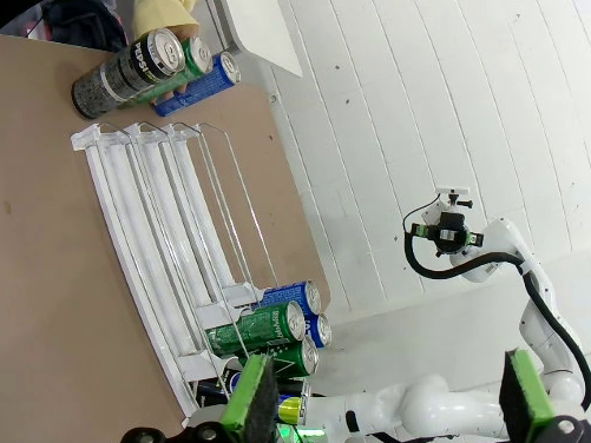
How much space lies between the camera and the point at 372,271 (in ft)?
6.756

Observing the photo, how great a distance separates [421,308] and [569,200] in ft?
2.916

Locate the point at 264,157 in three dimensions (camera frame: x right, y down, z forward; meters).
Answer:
(-0.072, -0.149, 0.976)

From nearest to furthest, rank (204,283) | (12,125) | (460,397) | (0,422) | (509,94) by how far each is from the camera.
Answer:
(0,422), (12,125), (204,283), (460,397), (509,94)

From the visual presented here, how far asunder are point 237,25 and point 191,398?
987 mm

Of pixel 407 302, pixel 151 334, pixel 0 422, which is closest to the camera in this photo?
pixel 0 422

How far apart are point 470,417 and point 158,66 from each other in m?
0.914

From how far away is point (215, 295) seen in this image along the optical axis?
2.038ft

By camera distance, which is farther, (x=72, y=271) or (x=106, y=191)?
(x=106, y=191)

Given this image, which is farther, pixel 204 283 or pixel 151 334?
pixel 204 283

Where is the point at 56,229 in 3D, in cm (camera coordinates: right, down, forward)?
(-25.0, 0.5, 39.7)

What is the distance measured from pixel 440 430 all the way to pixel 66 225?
872 mm

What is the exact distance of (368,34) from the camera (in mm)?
1832

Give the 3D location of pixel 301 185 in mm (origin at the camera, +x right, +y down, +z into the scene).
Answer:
(27, -177, 2085)

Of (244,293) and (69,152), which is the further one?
(244,293)

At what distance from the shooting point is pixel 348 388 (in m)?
2.099

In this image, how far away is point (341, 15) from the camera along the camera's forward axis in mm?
1845

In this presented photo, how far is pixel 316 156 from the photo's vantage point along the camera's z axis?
79.95 inches

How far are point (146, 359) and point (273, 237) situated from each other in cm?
46.3

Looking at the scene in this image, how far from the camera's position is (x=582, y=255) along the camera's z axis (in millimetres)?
1712

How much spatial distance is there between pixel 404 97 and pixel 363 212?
22.80 inches

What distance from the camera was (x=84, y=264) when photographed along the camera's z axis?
0.421 meters

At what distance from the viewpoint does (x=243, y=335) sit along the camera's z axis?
21.05 inches
